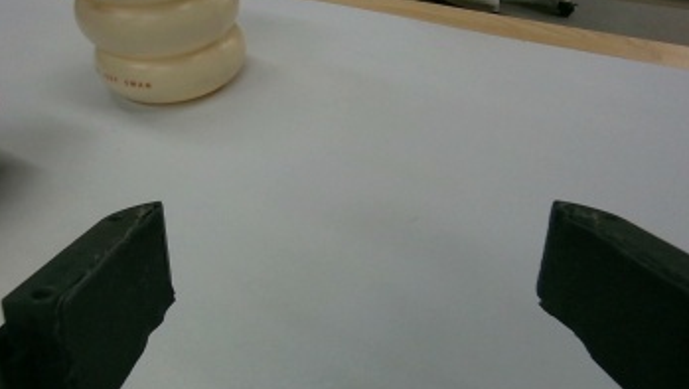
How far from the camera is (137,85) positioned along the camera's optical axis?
10.09 inches

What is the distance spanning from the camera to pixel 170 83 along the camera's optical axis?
260 millimetres

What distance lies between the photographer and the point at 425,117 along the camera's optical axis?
270mm

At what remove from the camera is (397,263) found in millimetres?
191

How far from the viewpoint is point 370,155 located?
0.24 m

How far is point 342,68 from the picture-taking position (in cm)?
31.4

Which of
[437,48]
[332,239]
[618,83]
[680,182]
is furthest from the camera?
[437,48]

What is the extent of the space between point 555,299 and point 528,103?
8.54 inches

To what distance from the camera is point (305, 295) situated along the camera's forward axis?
17.8 cm

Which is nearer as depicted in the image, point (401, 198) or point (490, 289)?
point (490, 289)

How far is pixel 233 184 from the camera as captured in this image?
224mm

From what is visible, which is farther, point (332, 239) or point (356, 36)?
point (356, 36)

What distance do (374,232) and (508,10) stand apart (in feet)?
6.30

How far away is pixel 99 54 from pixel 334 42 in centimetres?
17.2

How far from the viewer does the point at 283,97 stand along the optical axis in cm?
28.5

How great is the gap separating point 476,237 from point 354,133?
3.82 inches

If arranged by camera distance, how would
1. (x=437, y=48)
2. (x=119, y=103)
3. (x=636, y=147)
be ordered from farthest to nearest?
1. (x=437, y=48)
2. (x=119, y=103)
3. (x=636, y=147)

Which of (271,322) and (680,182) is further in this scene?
(680,182)

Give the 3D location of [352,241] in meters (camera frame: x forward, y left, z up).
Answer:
(0.199, -0.003, -0.022)

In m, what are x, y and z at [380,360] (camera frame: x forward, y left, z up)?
(0.160, -0.013, -0.061)

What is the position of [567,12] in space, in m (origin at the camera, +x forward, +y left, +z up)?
(1.836, -0.926, 0.758)

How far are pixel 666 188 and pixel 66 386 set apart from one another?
10.46 inches

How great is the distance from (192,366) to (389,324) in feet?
0.25
